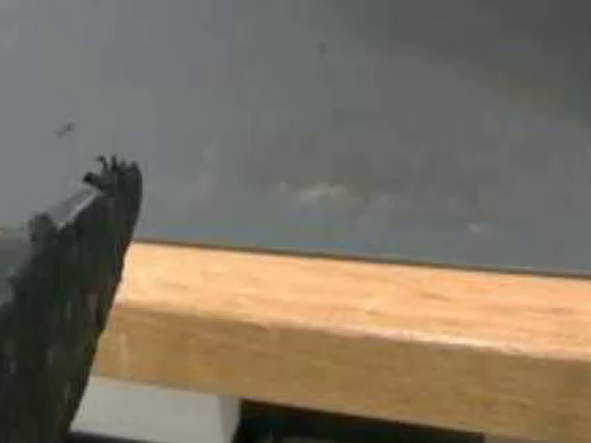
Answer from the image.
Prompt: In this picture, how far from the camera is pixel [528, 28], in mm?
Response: About 394 millimetres.

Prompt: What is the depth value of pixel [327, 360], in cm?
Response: About 23.1 centimetres.

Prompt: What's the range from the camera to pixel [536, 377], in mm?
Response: About 209 millimetres.

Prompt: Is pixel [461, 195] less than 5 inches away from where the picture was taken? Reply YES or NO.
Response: NO.

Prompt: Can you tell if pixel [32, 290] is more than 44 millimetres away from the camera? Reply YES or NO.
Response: YES.

